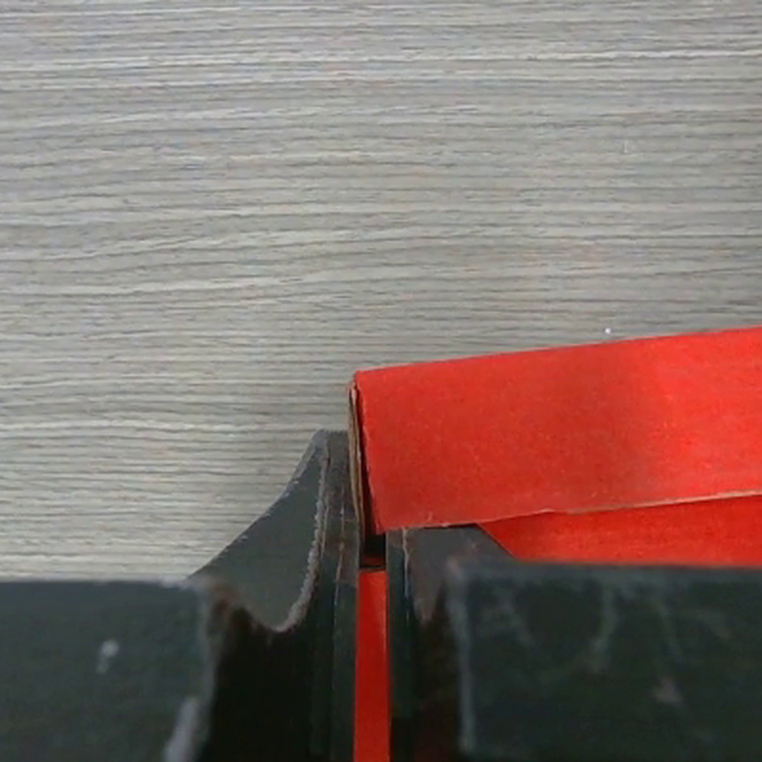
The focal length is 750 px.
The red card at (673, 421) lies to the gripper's right.
